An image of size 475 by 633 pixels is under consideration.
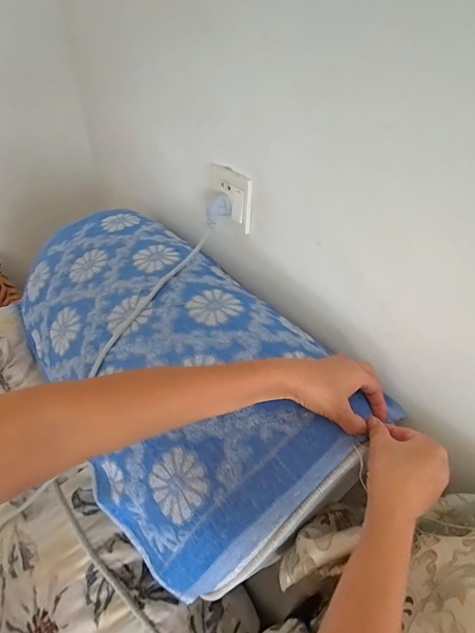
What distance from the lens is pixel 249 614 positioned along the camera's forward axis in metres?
0.511

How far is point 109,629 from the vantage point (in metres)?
0.500

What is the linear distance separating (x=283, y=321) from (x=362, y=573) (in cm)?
31.9

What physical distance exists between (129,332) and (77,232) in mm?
310

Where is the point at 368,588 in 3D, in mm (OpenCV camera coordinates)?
(93, 194, 263)

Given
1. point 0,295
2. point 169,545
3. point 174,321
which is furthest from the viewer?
point 0,295

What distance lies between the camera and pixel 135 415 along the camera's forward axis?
31.7 centimetres

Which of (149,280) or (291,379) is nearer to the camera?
(291,379)

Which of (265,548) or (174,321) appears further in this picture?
(174,321)

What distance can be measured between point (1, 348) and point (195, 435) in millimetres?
497

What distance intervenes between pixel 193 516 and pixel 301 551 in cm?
12.6

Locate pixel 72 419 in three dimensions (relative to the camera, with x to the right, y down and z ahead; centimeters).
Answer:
(-12.9, 8.0, 28.9)

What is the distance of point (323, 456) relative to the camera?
38.9 centimetres

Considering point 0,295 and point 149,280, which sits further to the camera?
point 0,295

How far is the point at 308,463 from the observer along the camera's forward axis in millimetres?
388

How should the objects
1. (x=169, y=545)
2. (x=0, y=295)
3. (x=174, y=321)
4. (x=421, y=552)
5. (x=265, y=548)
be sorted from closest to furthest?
1. (x=421, y=552)
2. (x=265, y=548)
3. (x=169, y=545)
4. (x=174, y=321)
5. (x=0, y=295)

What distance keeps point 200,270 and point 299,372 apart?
0.946 feet

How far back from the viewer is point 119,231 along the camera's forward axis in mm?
694

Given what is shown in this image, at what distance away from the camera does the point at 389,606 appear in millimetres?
250

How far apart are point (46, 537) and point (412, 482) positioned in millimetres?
574

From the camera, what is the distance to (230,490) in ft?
1.267

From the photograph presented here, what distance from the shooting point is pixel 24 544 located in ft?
1.953

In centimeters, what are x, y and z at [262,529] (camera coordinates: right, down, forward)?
(2.5, 21.6, 37.5)
